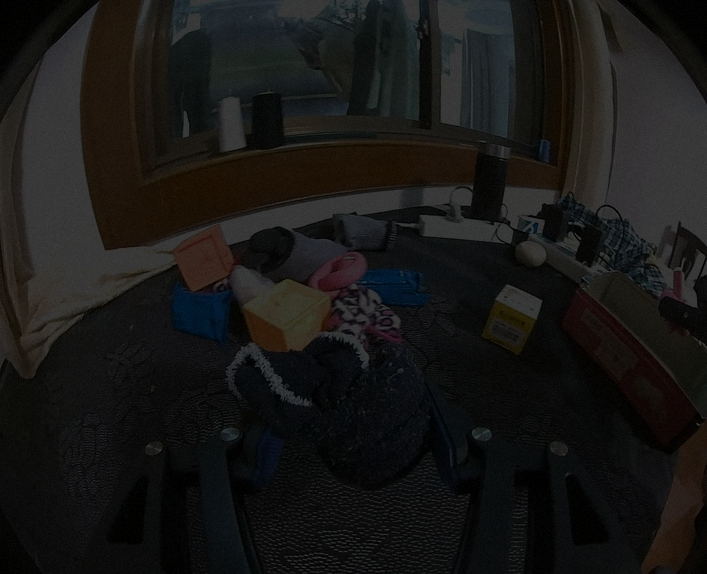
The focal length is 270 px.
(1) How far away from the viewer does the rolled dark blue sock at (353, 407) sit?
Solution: Approx. 82 mm
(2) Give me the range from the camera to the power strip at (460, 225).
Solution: Approx. 452 mm
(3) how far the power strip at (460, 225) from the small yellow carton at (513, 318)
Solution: Approx. 282 mm
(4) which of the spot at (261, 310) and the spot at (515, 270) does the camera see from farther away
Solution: The spot at (515, 270)
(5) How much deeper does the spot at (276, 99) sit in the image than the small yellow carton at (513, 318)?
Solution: Approx. 122 mm
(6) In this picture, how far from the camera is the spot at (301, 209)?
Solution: Approx. 502 mm
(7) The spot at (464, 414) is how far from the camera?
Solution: Approx. 87 mm
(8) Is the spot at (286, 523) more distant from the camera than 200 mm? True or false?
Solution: False
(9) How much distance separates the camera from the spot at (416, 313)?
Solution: Approx. 289 mm
